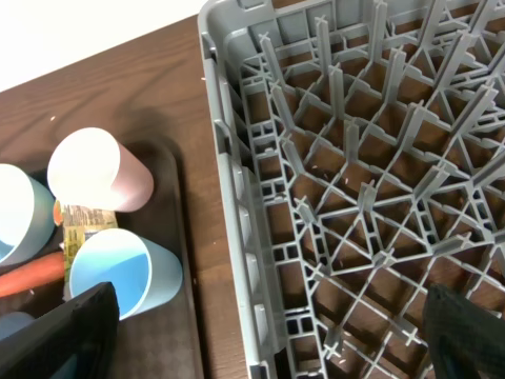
If this photo were turned upside down, which would then appear higher in it: the light-blue cup at (121, 259) or the pink cup at (81, 177)?
The light-blue cup.
If the hand sits mid-frame, which side of it, right or left, has more room to spare because of the pink cup at (81, 177)?
Right.
To push the pink cup at (81, 177) away from the gripper, which side of it should your hand go on, right or left, as seen from the camera?
Right.
Moving the grey rack at (412, 115) which way, left or right, would make it less off-centre in the picture?
Left.
Facing the lens head-on, would the light-blue cup at (121, 259) be off to your left or right?
Right.
